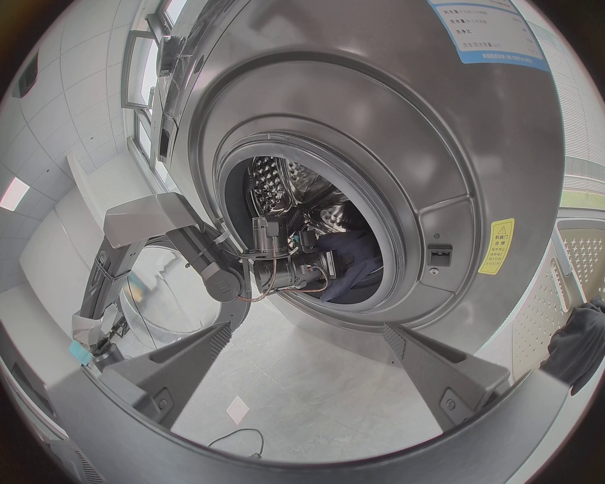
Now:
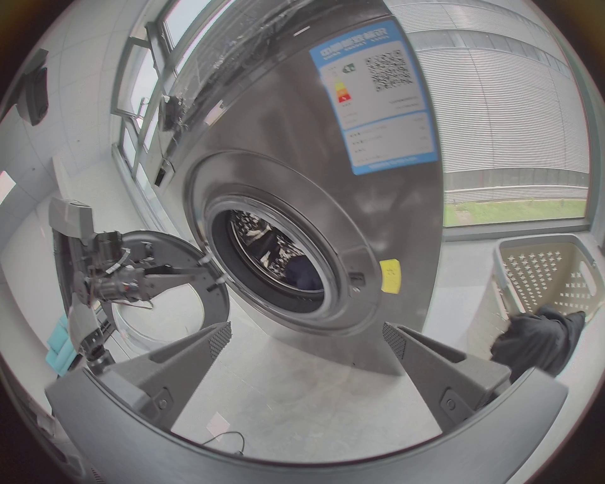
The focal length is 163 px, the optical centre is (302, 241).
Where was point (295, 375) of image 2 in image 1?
[321, 369]
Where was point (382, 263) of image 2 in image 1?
[494, 225]
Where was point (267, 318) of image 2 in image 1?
[294, 307]
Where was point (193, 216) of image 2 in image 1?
[203, 182]
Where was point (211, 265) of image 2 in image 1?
[227, 245]
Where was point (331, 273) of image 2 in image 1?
[400, 246]
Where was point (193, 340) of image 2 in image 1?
on the gripper
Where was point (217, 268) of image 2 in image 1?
[234, 248]
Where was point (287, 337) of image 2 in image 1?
[314, 328]
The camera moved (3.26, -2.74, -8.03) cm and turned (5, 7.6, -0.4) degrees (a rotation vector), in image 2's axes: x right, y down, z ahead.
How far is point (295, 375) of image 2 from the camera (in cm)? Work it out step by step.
Same point in image 1: (321, 369)
Lens distortion: too large to triangulate
Depth ≈ 51.4 cm
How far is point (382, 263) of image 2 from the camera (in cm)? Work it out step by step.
Same point in image 1: (494, 225)
Lens distortion: too large to triangulate
Depth ≈ 17.0 cm
